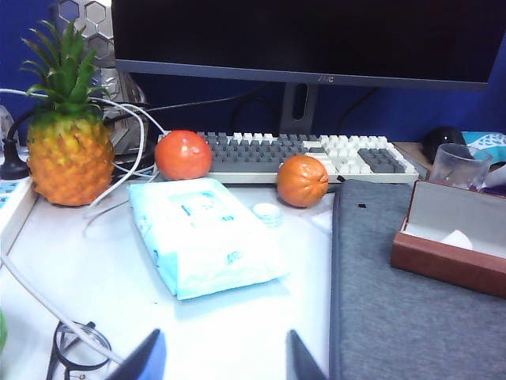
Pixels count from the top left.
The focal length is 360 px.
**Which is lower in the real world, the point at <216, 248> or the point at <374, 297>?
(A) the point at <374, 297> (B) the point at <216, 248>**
(A)

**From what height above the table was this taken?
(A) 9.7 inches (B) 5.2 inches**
(A)

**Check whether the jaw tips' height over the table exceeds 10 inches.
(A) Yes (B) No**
(B)

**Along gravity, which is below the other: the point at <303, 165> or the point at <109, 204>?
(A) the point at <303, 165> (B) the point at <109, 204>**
(B)

